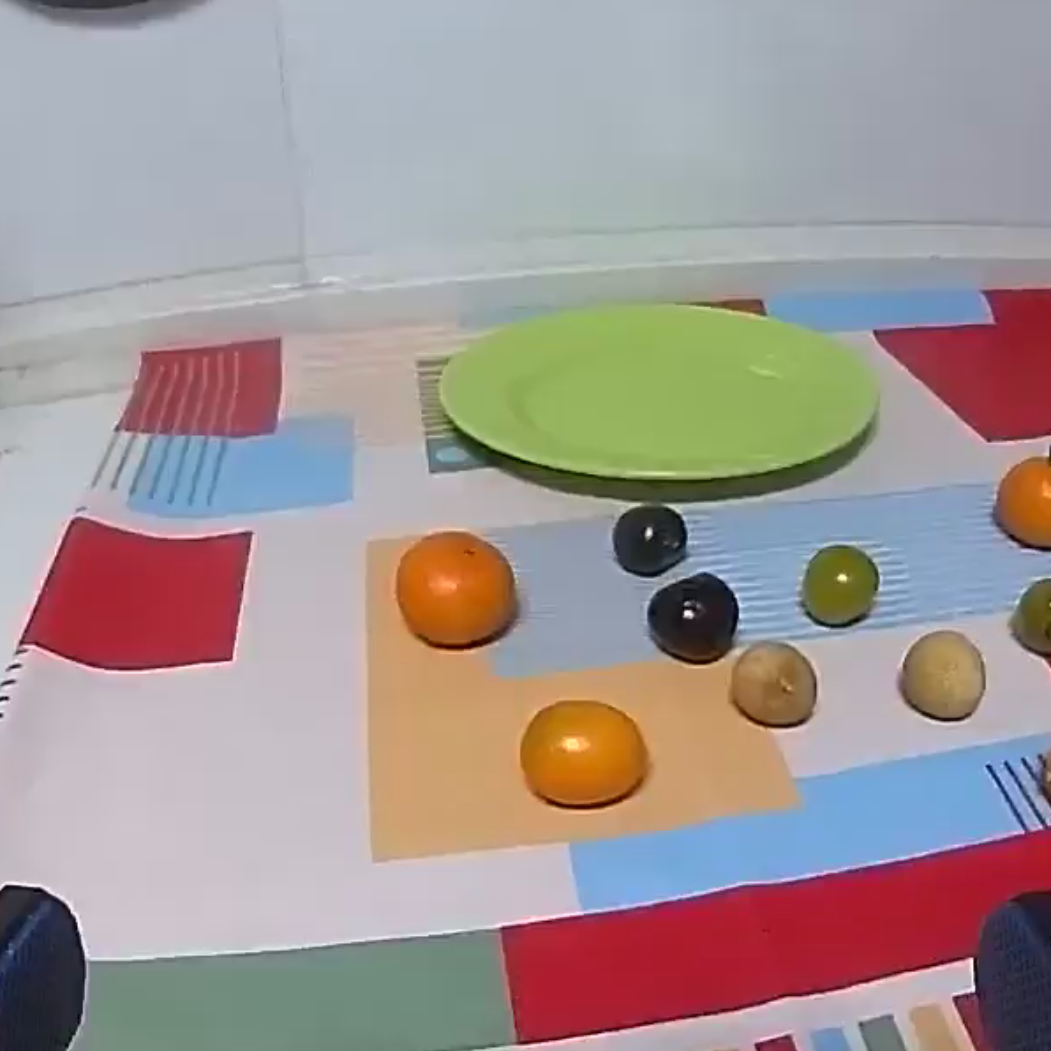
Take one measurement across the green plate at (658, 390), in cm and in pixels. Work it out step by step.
True size ~ 21.8 cm
Opposite edges: (438, 400), (879, 400)
Size in the image = 879 - 438 = 441 px
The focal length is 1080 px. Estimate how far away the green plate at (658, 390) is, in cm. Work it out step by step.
Distance = focal length * true size / size in the image = 1080 * 21.8 / 441 = 53.4 cm
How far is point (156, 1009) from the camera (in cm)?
25.6
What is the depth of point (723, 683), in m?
0.363
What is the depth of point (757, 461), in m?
0.471
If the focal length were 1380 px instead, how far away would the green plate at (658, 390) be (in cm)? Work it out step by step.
Distance = focal length * true size / size in the image = 1380 * 21.8 / 441 = 68.2 cm
